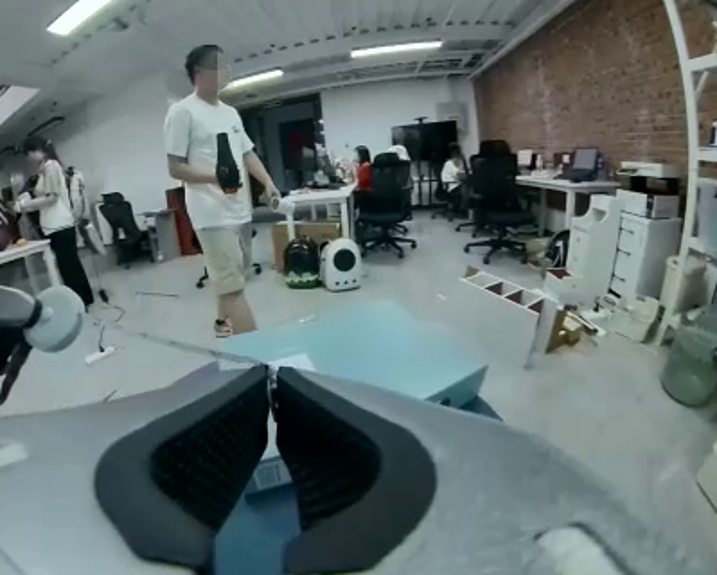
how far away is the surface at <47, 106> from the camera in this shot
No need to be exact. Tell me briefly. About 1.8 meters from the camera.
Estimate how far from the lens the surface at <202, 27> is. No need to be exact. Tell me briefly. The surface at <202, 27> sits about 1.9 meters away.
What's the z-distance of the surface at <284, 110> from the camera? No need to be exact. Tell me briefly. It's roughly 4.1 meters from the lens.
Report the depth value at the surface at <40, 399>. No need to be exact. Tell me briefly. That's 0.8 meters.
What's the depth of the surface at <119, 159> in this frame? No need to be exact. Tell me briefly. Depth: 2.7 meters.
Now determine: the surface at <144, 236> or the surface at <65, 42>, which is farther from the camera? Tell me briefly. The farther one is the surface at <144, 236>.
